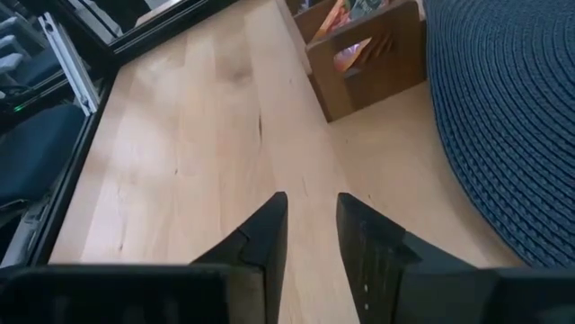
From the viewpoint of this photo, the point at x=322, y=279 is 0.163 m away.
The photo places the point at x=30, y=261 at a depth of 0.273 m.
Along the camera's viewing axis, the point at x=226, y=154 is 0.253 m out.
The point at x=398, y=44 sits 0.187 m from the camera.
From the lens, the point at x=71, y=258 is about 0.257 m away.
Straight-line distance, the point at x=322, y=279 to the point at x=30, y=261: 0.286 m.
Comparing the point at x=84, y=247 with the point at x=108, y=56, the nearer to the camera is the point at x=84, y=247.
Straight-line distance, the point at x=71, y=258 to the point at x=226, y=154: 0.168 m.
